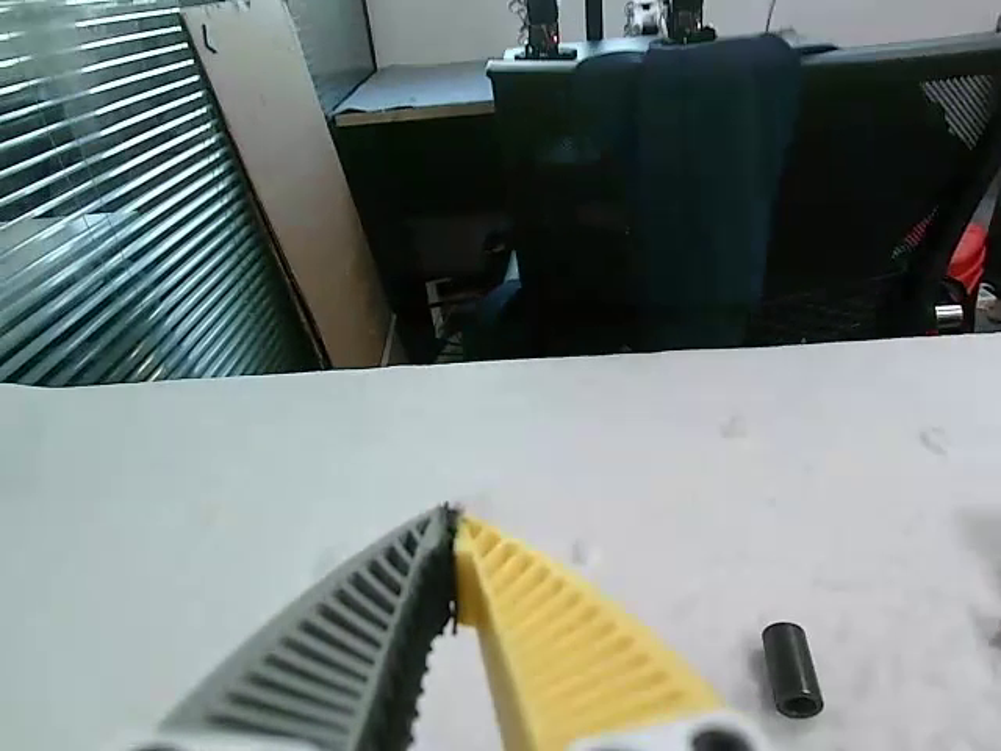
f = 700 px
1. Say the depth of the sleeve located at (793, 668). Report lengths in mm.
283 mm
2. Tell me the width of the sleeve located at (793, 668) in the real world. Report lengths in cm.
1.9 cm
